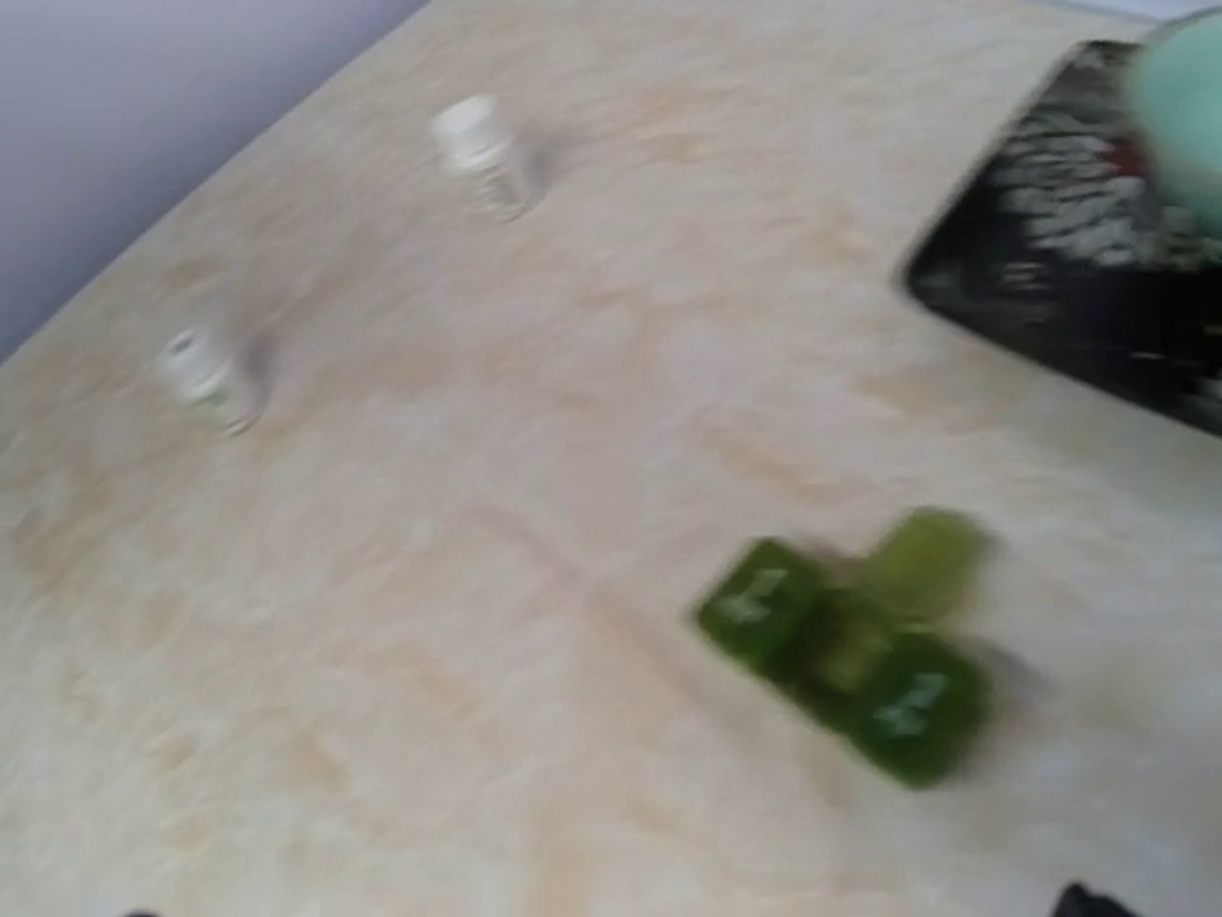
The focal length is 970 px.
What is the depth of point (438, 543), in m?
0.38
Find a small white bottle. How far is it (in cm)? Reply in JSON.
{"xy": [482, 151], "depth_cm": 46.5}
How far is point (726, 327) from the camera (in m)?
0.40
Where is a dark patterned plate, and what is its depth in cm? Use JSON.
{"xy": [1058, 256], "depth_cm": 35.6}
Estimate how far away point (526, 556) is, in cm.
36.6
